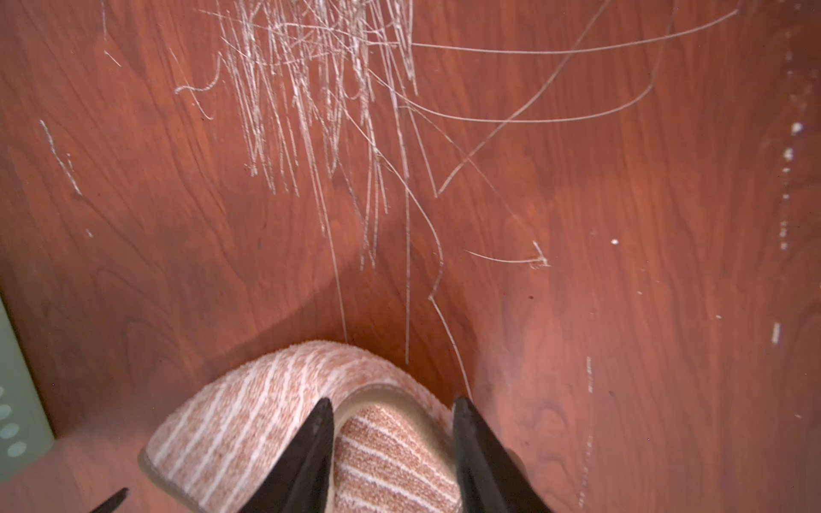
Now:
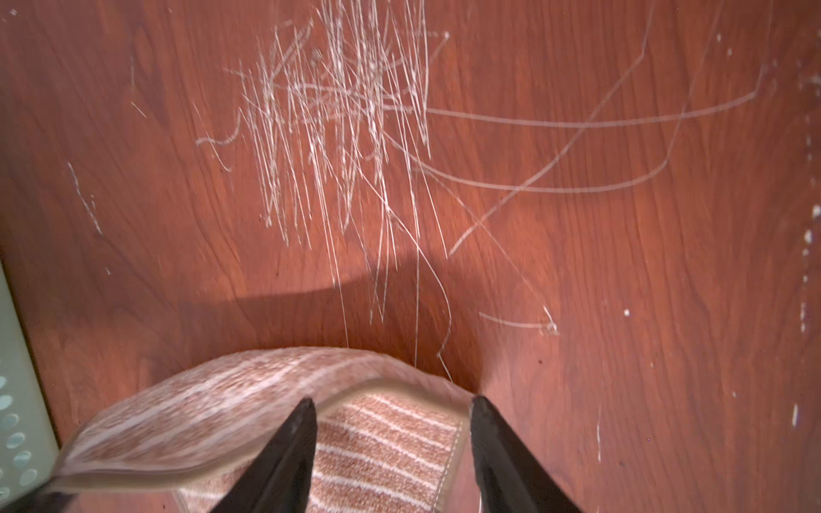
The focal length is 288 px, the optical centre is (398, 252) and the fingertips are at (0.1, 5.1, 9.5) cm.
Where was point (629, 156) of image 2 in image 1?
[615, 82]
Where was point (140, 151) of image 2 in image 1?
[117, 103]
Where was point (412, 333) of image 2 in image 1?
[404, 277]
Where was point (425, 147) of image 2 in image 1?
[411, 83]
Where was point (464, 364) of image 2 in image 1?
[456, 305]
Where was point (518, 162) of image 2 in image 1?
[505, 94]
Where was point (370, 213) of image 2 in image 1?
[357, 155]
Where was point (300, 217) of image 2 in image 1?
[286, 163]
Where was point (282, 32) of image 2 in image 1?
out of view
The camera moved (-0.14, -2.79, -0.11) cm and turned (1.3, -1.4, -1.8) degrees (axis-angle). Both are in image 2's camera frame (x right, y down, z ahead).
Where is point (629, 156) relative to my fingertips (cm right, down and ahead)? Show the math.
Same point in image 1: (615, 82)
Lens distortion: small
Corrected for the turn = (615, 82) rotated by (-1.3, 1.4, 1.8) degrees = (629, 95)
Disparity in y = 95 - 156 = -61 px
Pixels from centre = 95 - 252 = -157 px
Depth = (focal length * move down - pixels from centre * move ahead) / disparity = (288 * (-2.79) - (-157) * (-0.11)) / (-61) = (-803.52 - 17.27) / (-61) = -820.79 / (-61) = 13.5 cm
Right of the camera ~ 10.9 cm
Down from the camera ~ -4.2 cm
From the fingertips = (right, down, depth) - fingertips = (10.9, -4.2, 13.5) - (0.1, 5.1, 9.5) = (10.8, -9.3, 4.0) cm
Between the fingers? no
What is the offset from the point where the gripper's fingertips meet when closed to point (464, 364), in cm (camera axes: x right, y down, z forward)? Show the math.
Same point in image 1: (456, 305)
Lens distortion: small, but non-square pixels can throw off triangulation
Depth ~ 17.3 cm
Right of the camera ~ 4.0 cm
Down from the camera ~ 6.2 cm
From the fingertips = (right, down, depth) - fingertips = (4.0, 6.2, 17.3) - (0.1, 5.1, 9.5) = (3.9, 1.1, 7.8) cm
Between the fingers? no
